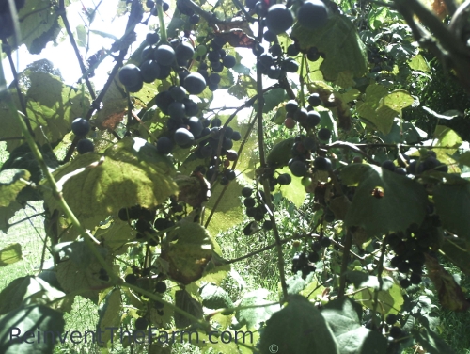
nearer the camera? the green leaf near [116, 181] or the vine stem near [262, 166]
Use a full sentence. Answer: Comparing the green leaf near [116, 181] with the vine stem near [262, 166], the nearer to the camera is the green leaf.
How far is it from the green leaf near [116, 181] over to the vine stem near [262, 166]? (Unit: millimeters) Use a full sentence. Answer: Taking depth into account, the green leaf near [116, 181] and the vine stem near [262, 166] are 145 mm apart.
